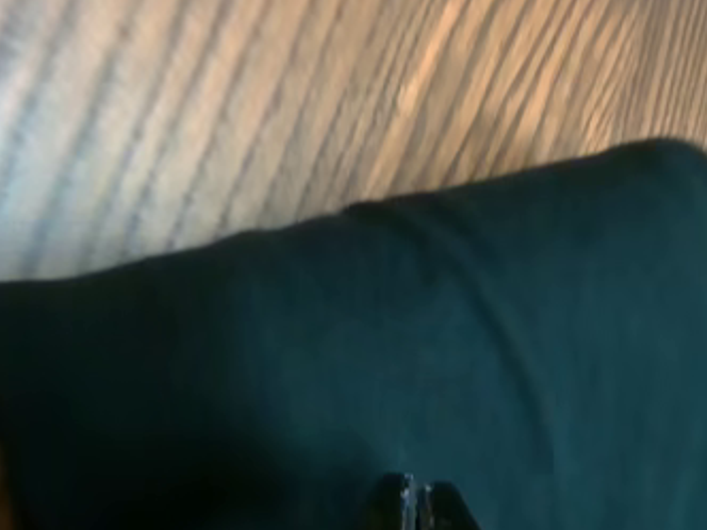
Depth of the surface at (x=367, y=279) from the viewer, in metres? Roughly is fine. 0.13 m
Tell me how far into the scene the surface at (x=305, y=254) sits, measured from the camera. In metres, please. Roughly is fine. 0.13 m
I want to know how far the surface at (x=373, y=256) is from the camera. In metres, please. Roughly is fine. 0.13 m
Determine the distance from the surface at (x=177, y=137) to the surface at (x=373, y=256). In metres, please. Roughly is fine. 0.06 m
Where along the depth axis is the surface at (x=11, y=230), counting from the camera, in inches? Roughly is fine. 6 in
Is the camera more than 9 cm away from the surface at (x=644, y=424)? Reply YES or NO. YES
